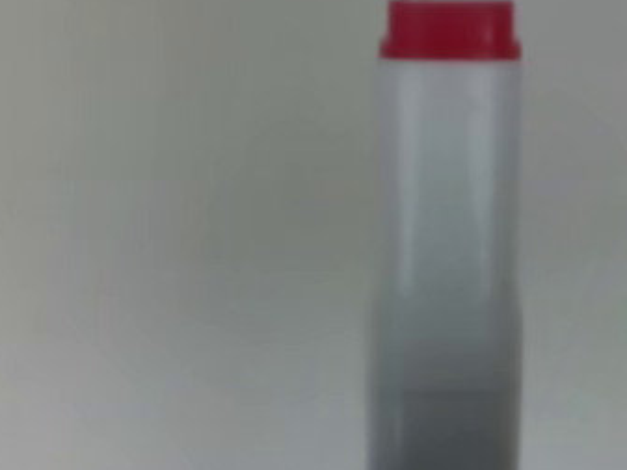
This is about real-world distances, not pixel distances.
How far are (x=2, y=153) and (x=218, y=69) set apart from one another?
32 millimetres

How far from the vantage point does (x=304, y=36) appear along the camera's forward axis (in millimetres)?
155

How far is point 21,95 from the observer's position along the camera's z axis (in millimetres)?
157

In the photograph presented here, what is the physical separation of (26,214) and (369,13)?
0.181 feet

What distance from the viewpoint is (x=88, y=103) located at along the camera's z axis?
157mm

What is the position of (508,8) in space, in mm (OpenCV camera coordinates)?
(18, -21, 105)

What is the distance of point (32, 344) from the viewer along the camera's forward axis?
16.7 cm

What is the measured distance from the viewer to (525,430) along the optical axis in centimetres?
17.1

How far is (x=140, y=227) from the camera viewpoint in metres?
0.16

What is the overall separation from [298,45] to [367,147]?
17 mm

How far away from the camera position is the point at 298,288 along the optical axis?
164mm

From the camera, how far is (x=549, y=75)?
0.16 meters

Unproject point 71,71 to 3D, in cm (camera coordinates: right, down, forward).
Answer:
(-3.2, -2.2, 15.6)

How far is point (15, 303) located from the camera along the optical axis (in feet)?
0.54

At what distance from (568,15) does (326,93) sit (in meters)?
0.04

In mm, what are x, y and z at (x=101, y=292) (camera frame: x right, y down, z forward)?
(-30, 8, 166)

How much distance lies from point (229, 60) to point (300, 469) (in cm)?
6.2
